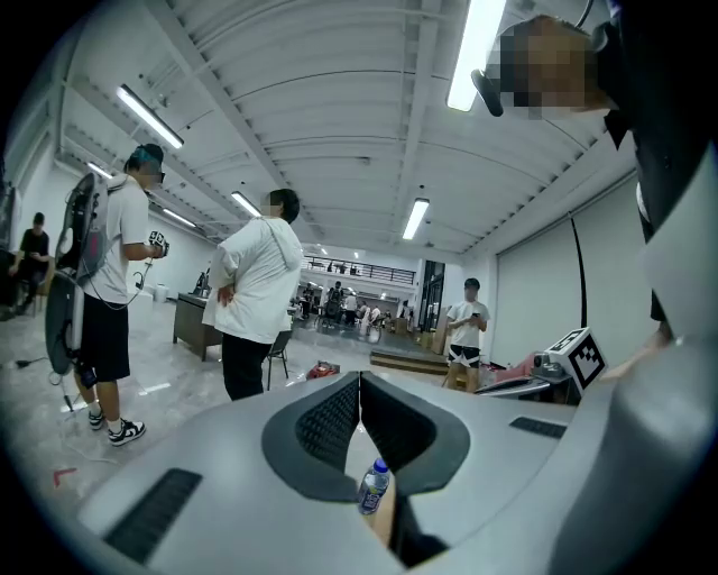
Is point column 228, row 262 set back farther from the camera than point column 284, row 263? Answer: No.
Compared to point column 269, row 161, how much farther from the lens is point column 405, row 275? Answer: Roughly 10.8 ft farther from the camera.
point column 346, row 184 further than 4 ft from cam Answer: Yes.
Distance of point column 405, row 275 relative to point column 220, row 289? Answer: ~16.3 ft
